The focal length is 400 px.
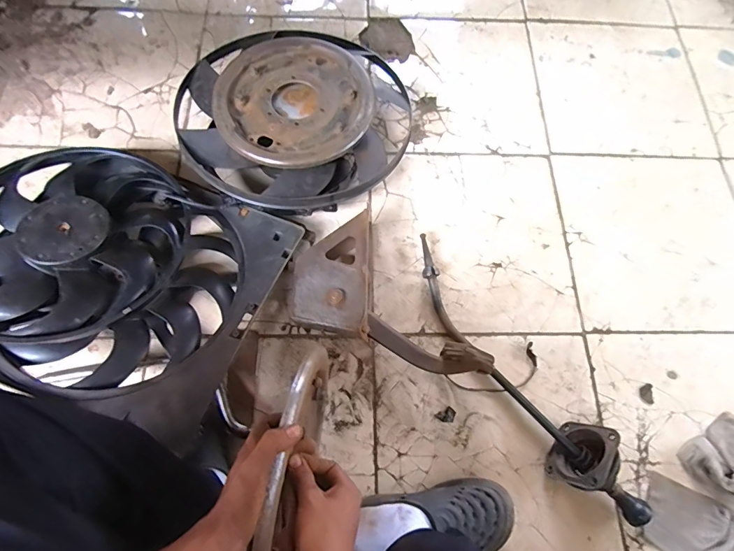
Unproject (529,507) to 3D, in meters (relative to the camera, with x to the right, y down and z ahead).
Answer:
(0.269, 0.384, 0.664)

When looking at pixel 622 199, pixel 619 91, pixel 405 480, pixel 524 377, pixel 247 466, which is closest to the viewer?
pixel 247 466

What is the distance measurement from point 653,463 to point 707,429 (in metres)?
0.12

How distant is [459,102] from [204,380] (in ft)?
2.52

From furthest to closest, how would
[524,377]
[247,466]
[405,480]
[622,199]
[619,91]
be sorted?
1. [619,91]
2. [622,199]
3. [524,377]
4. [405,480]
5. [247,466]

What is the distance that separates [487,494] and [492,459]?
7.6 centimetres

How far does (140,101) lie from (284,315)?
1.845 ft

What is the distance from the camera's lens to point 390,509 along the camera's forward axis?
0.57 metres

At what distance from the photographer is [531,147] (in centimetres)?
87.5

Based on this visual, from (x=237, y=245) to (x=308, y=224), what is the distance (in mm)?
143

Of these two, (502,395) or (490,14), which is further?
(490,14)

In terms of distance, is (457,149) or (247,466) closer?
(247,466)

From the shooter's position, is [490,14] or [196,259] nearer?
[196,259]

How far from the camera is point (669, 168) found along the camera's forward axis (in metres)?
0.86

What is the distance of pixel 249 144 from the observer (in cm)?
71.6

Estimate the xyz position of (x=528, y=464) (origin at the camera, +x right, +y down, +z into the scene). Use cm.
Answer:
(27.5, 32.2, 68.4)

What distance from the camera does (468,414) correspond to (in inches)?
27.61

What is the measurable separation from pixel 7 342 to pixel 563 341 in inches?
34.69

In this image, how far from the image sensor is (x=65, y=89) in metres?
0.83

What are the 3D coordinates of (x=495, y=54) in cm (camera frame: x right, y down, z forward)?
(29.8, -51.4, 93.3)

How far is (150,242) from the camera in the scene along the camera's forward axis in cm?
72.2

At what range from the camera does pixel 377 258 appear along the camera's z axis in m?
0.79

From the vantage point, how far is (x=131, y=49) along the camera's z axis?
878 mm
